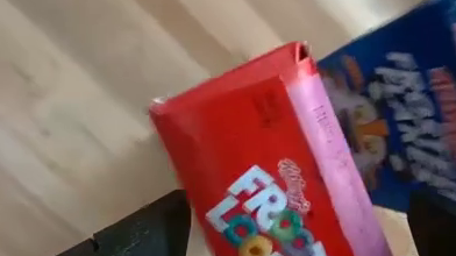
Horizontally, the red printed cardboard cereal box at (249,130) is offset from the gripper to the left.
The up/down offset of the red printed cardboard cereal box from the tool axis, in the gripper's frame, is 0.030 metres up.
